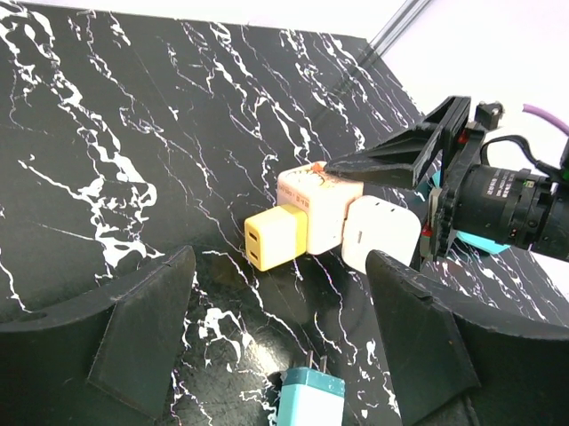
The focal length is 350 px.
### From where this photo was taken, how far away is point (73, 337)? Answer in cm. Tell me briefly.
Around 6.5 centimetres.

### From where this photo was taken, how far away is point (506, 204)? Answer in cm. Tell me briefly.
Around 24.6 centimetres.

### From where this photo was taken, how far away is point (50, 239)? Answer in cm. Tell me briefly.
Around 22.0 centimetres.

### From where this photo was taken, how far away is point (302, 371)? Answer in cm. Tell me briefly.
Around 24.1 centimetres.

### From where this photo was taken, how far away is point (188, 77)? Answer in cm. Tell me briefly.
Around 36.1 centimetres.

